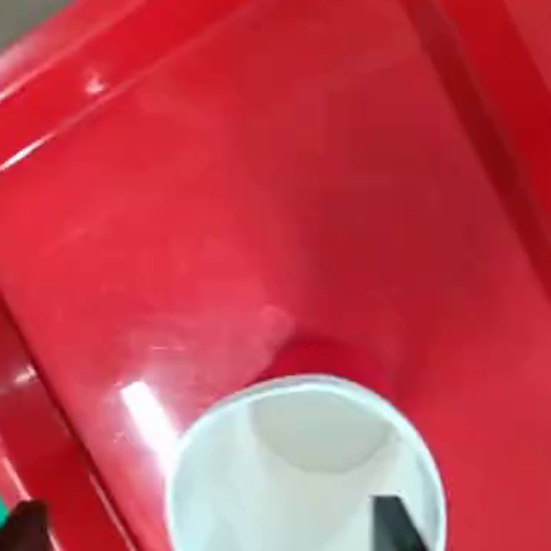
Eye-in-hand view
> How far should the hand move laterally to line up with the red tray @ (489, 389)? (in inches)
Right 4.0 inches
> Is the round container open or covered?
Open
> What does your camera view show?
A white, round, open-topped container sits on a shiny red tray with raised edges, with dark gripper tips at the bottom of the view.
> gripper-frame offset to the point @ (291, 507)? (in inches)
Right 0.9 inches, down 0.9 inches and forward 1.9 inches
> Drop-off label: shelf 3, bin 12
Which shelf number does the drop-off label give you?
Shelf 3
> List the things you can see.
White round container, red tray, dark gripper tips
